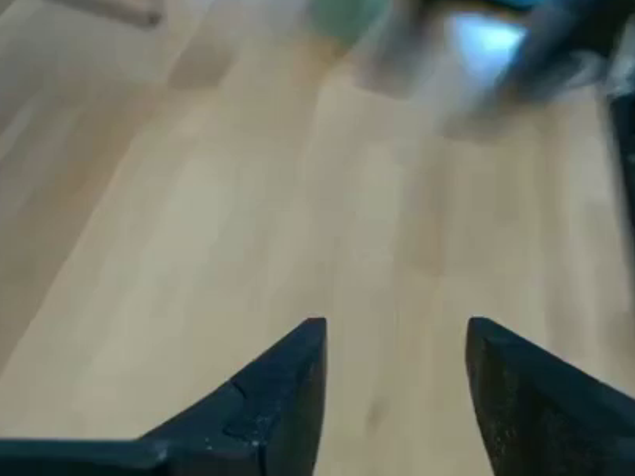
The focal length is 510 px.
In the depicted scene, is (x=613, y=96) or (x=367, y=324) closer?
(x=367, y=324)

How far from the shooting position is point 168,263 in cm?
38.6

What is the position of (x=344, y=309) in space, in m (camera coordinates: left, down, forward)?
(-0.021, 0.055, 0.392)

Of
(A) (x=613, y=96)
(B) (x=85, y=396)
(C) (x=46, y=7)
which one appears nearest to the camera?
(B) (x=85, y=396)

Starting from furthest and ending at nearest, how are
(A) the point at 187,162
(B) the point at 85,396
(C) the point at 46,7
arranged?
(C) the point at 46,7
(A) the point at 187,162
(B) the point at 85,396

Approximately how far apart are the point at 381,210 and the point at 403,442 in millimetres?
196

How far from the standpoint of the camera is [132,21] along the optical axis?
519mm

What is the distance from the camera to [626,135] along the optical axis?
572mm

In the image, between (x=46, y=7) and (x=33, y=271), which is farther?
(x=46, y=7)

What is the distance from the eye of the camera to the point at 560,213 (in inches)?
19.26

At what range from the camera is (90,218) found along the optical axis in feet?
1.295

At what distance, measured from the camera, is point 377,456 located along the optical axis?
33.8cm

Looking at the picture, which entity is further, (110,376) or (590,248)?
(590,248)

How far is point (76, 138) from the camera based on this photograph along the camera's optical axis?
431mm

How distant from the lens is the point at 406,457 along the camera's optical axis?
1.118 ft

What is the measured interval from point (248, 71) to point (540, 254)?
1.094ft

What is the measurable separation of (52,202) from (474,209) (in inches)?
14.03

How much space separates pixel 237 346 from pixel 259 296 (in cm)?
4.2

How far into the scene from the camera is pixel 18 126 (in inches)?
16.83

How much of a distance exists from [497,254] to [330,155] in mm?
178

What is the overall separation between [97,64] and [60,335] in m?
0.264

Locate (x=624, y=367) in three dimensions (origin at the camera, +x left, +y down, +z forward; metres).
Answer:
(-0.260, 0.109, 0.409)

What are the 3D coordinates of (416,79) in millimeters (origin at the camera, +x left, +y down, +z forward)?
(-109, -175, 555)
